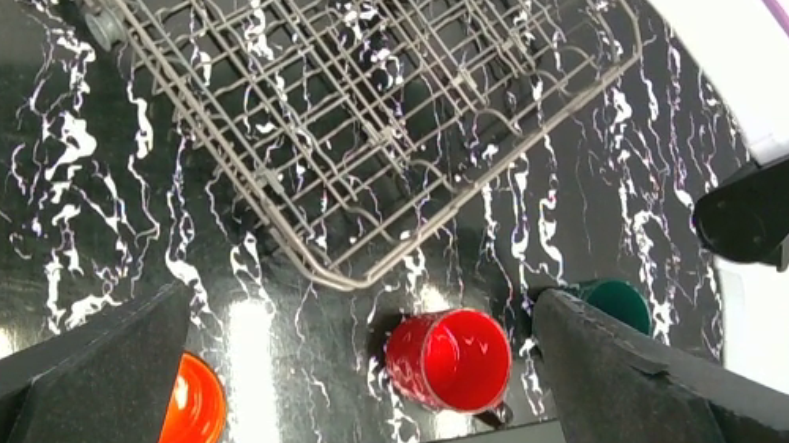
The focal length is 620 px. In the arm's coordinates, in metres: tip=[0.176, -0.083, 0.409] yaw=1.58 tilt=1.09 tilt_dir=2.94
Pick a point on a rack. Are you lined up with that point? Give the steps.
Rack: pixel (343, 282)
Where the gripper would land if it went straight down: (185, 325)
Offset right in the image ≈ 0.106 m
Offset up in the image ≈ 0.034 m
Image right, in the arm's axes = (cos(yaw), sin(yaw)) = (cos(1.58), sin(1.58)) = (-0.009, 1.000)
Image up, in the arm's axes = (-sin(yaw), cos(yaw)) = (-1.000, -0.009)
Move = offset right × image right + offset up × image up = 0.106 × (-0.009, 1.000) + 0.034 × (-1.000, -0.009) = (-0.035, 0.106) m
Goal = tip + move = (0.176, -0.083) + (-0.035, 0.106) = (0.141, 0.023) m
Distance to move = √((-0.035)² + 0.106²) = 0.112 m
Lined up (within 0.02 m)? 0.112 ≥ 0.02, so no
